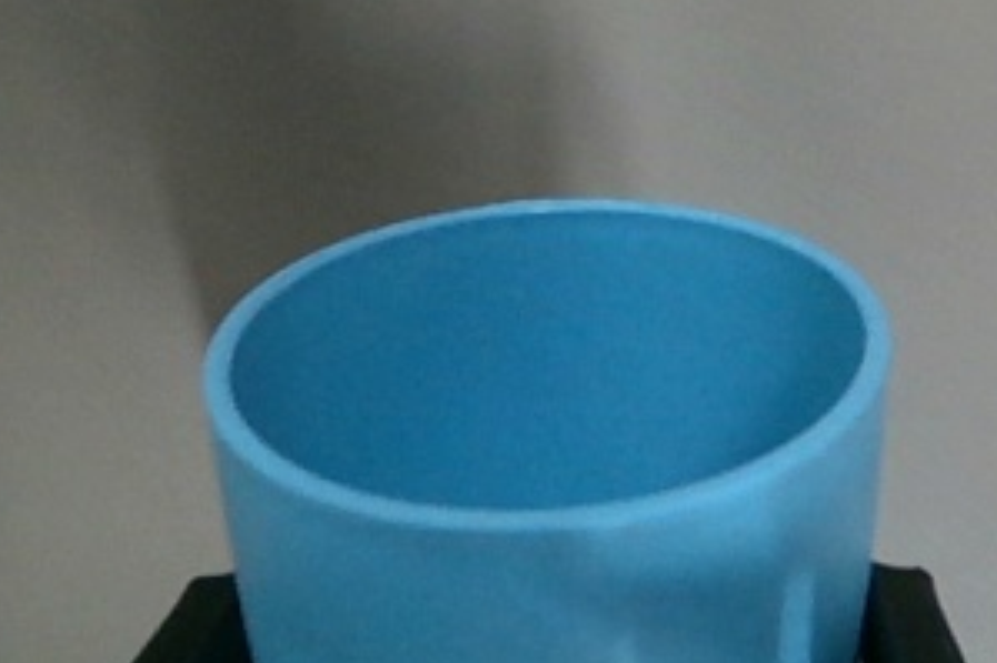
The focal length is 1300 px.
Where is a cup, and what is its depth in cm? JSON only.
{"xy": [548, 448], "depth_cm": 18.4}
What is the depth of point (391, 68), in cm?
23.2
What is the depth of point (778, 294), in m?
0.169
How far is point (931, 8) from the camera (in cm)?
24.6
